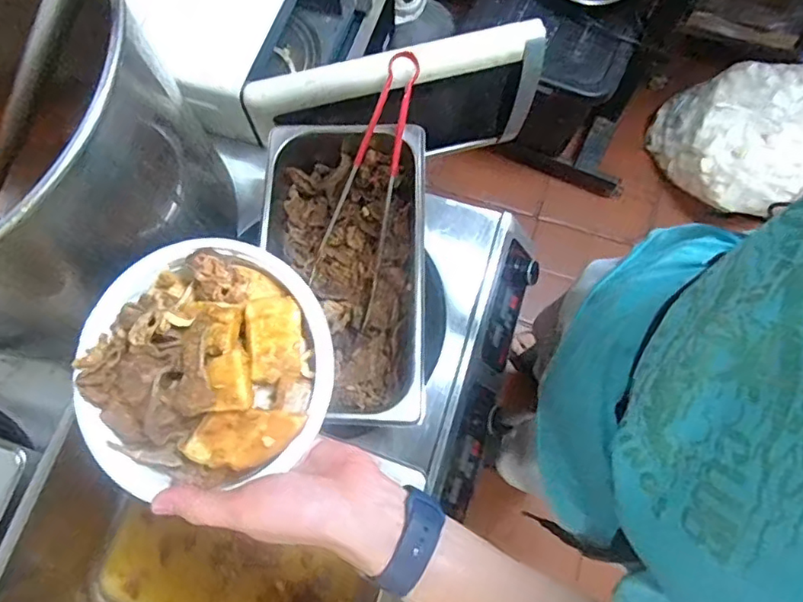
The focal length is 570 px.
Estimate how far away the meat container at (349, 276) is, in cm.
62.7
